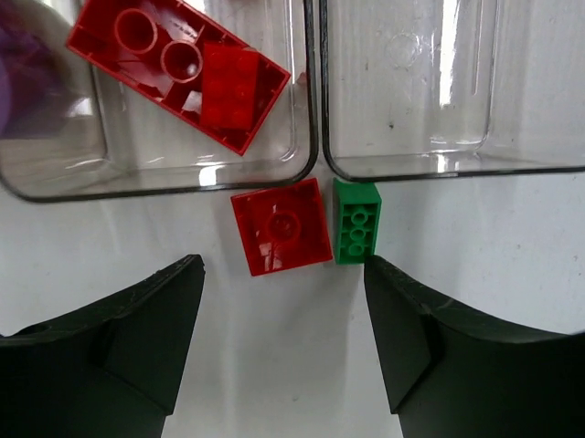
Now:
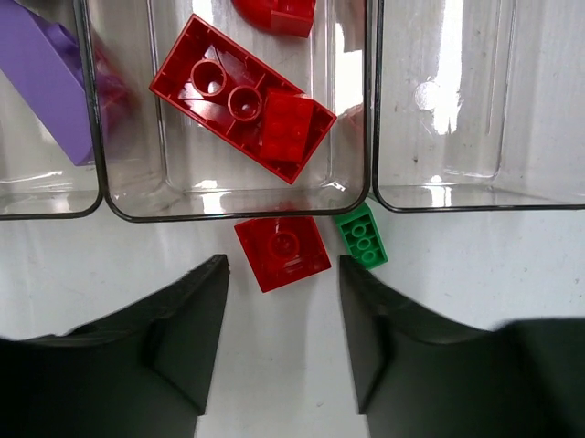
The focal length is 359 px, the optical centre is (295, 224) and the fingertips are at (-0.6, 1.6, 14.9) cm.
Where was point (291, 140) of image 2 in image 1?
[234, 103]
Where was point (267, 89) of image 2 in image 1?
[203, 42]
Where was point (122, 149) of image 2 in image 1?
[50, 123]
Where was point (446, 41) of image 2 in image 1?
out of view
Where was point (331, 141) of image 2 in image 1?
[292, 107]
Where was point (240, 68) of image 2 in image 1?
[177, 21]
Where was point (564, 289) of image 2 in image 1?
[562, 267]
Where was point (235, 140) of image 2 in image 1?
[173, 105]
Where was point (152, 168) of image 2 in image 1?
[89, 144]
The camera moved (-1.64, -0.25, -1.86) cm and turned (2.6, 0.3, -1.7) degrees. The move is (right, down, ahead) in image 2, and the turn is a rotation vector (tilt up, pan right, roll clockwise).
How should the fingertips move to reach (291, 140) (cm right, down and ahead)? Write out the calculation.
In image 1: (234, 103)
Lens distortion: small
Without the rotation = (234, 103) rotated by (-2.6, -0.3, 1.7) degrees = (236, 119)
Disparity in x = 236 - 291 = -55 px
Pixels from centre = 236 - 295 = -59 px
Depth = (focal length · move right - pixels from centre · move ahead) / disparity = (359 · (-1.64) - (-59) · (-1.86)) / (-55) = (-588.76 - 109.74) / (-55) = -698.5 / (-55) = 12.7 cm
Right of the camera = (x - centre x) · depth / focal length = (291 - 295) · 12.7 / 359 = -0.1 cm
Down from the camera = (y - centre y) · depth / focal length = (140 - 224) · 12.7 / 359 = -3.0 cm
Offset = (right, down, depth) - fingertips = (-0.1, -3.0, 12.7) - (-0.6, 1.6, 14.9) = (0.5, -4.6, -2.2) cm
Would the fingertips close on that exact spot? no
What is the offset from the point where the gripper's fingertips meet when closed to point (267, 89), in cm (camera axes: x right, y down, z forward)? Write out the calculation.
In image 1: (203, 42)
Lens distortion: small
Without the rotation = (203, 42) rotated by (-2.6, -0.3, 1.7) degrees = (208, 59)
Disparity in x = 208 - 267 = -59 px
Pixels from centre = 208 - 295 = -87 px
Depth = (focal length · move right - pixels from centre · move ahead) / disparity = (359 · (-1.64) - (-87) · (-1.86)) / (-59) = (-588.76 - 161.82) / (-59) = -750.58 / (-59) = 12.7 cm
Right of the camera = (x - centre x) · depth / focal length = (267 - 295) · 12.7 / 359 = -1.0 cm
Down from the camera = (y - centre y) · depth / focal length = (89 - 224) · 12.7 / 359 = -4.8 cm
Offset = (right, down, depth) - fingertips = (-1.0, -4.8, 12.7) - (-0.6, 1.6, 14.9) = (-0.4, -6.4, -2.2) cm
Would the fingertips close on that exact spot? no
